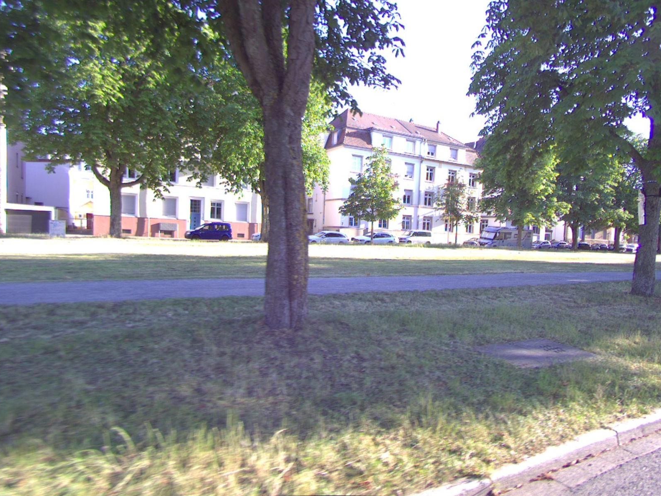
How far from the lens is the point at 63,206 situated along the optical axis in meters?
48.5

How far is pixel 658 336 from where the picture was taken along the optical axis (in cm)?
612

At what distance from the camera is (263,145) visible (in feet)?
16.3

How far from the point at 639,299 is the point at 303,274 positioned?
8.19m

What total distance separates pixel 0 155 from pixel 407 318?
40381mm

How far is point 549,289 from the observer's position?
9795mm

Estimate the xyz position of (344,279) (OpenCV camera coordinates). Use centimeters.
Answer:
(32, 70, 934)

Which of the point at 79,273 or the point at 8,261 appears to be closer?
the point at 79,273

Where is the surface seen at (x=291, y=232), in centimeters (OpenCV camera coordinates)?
(-48, -19, 506)

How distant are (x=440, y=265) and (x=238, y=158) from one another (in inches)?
567

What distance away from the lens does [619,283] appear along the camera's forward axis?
1104 cm

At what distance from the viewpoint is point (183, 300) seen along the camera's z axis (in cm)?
616

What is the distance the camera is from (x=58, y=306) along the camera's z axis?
17.9 ft

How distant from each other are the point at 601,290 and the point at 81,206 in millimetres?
60656

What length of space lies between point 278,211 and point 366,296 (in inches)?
123

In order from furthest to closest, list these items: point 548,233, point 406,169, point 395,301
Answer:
1. point 548,233
2. point 406,169
3. point 395,301

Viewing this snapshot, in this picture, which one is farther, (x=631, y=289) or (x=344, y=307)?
(x=631, y=289)

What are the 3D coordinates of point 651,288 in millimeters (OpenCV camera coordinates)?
(8119, 987, 10204)

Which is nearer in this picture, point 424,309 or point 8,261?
point 424,309

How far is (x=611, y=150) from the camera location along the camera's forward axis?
749cm

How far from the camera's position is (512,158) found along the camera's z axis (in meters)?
13.7

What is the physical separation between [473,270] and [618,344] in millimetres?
7557

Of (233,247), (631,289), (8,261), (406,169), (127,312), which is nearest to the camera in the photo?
(127,312)
